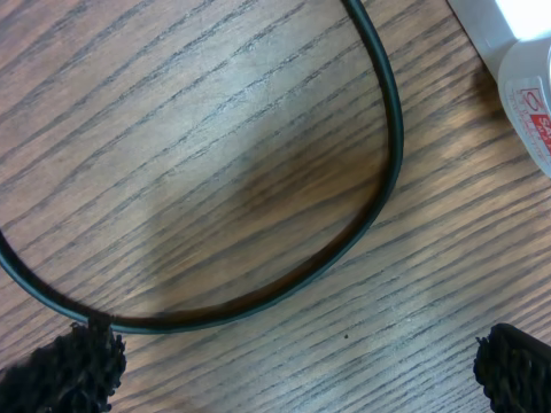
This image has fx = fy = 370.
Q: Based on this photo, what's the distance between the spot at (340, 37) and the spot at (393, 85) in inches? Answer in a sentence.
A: The Euclidean distance from the spot at (340, 37) to the spot at (393, 85) measures 1.0 inches.
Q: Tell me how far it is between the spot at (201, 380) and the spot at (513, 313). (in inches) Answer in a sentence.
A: A string stretched from the spot at (201, 380) to the spot at (513, 313) would measure 5.2 inches.
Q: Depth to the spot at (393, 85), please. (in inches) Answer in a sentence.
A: The distance between the camera and the spot at (393, 85) comes out to 5.0 inches.
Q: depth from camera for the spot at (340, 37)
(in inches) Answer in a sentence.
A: The estimated depth of the spot at (340, 37) from the camera is 5.0 inches.
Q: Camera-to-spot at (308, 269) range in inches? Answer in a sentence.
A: From the viewpoint of this photo, the spot at (308, 269) is 5.7 inches away.
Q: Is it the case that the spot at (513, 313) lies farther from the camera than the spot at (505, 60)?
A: yes
